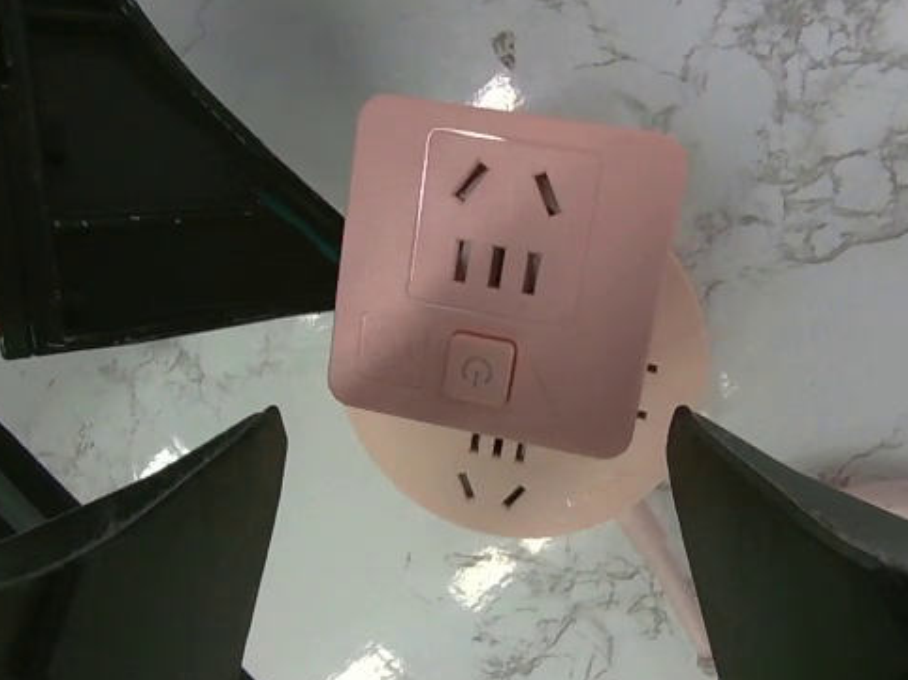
> camera to the small pink plug distance pls
[cm] Reply in plain English.
Roughly 13.0 cm.
> Give me the width of the small pink plug, please. [cm] Reply in plain English.
Just about 5.7 cm.
